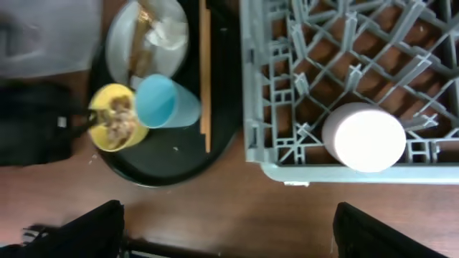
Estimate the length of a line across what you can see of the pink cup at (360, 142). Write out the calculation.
True span ~ 5.8 cm
Opposite edges: (346, 165), (381, 108)
Span in pixels = sqrt((381 - 346)**2 + (165 - 108)**2) = 67 px
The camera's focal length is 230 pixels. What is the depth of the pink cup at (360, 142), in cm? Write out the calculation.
Depth = focal length * true span / span in pixels = 230 * 5.8 / 67 = 19.9 cm
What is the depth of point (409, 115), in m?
0.269
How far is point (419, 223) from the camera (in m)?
0.269
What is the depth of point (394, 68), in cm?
28.1
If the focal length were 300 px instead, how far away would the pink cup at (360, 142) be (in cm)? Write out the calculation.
Depth = focal length * true span / span in pixels = 300 * 5.8 / 67 = 26.0 cm
